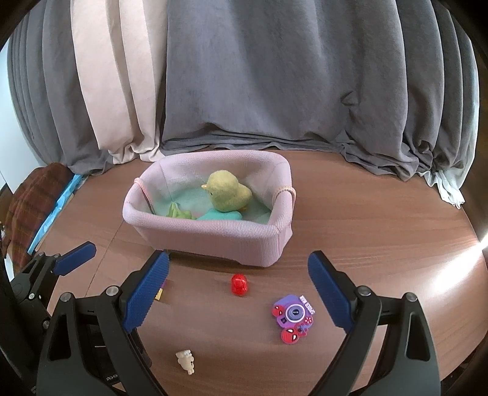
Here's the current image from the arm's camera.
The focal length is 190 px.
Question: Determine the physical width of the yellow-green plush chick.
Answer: Somewhere near 7.2 cm.

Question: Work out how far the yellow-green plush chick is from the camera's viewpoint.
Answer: 26.2 cm, roughly.

